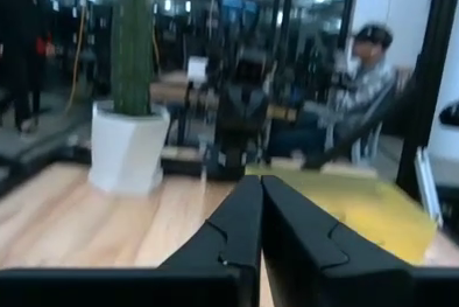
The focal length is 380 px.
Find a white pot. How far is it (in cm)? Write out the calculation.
Location: (127, 141)
Endpoints: (91, 145), (159, 153)
Apparent span = √((159 - 91)² + (153 - 145)²) = 68 px
Actual span ≈ 11.7 cm
Distance = focal length × actual span / apparent span = 380 × 11.7 / 68 = 65.4 cm
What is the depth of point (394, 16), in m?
4.175
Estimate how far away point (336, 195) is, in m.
0.695
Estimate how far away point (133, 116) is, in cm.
65.5
